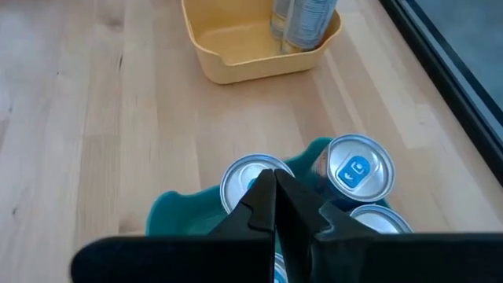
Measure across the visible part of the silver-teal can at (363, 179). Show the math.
Real size ≈ 5.2 cm
Opposite edges: (324, 149), (385, 196)
Size in pixels = sqrt((385 - 324)^2 + (196 - 149)^2) = 77 px
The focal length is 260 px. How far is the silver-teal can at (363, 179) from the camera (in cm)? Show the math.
Depth = focal length * real size / size in pixels = 260 * 5.2 / 77 = 17.6 cm
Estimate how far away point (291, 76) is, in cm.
39.4
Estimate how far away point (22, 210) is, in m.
0.282
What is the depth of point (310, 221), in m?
0.065
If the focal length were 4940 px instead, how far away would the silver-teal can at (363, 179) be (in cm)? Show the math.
Depth = focal length * real size / size in pixels = 4940 * 5.2 / 77 = 333.6 cm
